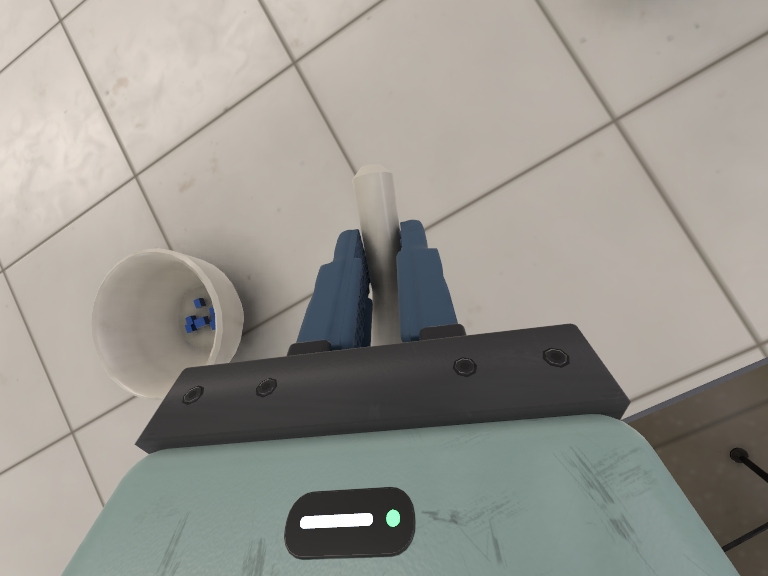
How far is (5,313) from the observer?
333mm

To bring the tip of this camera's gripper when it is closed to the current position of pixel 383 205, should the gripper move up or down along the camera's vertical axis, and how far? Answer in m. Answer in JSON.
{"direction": "up", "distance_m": 0.018}

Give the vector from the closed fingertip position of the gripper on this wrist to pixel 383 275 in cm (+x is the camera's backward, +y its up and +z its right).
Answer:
(1.1, -1.4, 0.0)

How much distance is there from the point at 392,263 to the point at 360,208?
0.03 m

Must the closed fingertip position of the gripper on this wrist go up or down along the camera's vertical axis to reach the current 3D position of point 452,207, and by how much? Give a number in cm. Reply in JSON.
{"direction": "up", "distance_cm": 5.0}

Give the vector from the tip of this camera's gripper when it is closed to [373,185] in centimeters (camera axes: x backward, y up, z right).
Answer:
(1.9, 2.6, -0.5)

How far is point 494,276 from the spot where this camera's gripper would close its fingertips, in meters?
0.14

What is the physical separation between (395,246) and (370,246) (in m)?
0.01

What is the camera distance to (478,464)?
0.149 feet

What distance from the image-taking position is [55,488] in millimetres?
322

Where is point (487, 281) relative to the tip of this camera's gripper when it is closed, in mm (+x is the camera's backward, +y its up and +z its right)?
(-98, -14, 88)

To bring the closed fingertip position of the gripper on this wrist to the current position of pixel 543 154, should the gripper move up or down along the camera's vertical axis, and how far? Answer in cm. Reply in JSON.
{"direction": "up", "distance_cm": 9.0}

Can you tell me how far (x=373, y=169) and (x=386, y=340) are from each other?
80mm

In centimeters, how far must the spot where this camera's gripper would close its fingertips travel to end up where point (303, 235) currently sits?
14.8

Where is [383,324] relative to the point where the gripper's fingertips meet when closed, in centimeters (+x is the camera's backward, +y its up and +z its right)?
(0.8, -3.8, 0.0)

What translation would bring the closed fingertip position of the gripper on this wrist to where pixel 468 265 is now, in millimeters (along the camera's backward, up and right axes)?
(-100, -1, 72)

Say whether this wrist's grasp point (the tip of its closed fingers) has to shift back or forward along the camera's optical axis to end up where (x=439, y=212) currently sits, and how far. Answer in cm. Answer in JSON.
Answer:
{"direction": "forward", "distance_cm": 10.4}

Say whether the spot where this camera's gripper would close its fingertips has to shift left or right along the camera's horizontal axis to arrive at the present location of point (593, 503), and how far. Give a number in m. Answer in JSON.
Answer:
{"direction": "right", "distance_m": 0.028}

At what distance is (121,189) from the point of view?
0.31 meters

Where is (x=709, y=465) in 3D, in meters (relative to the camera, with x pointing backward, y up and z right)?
(-0.945, -0.568, 1.041)
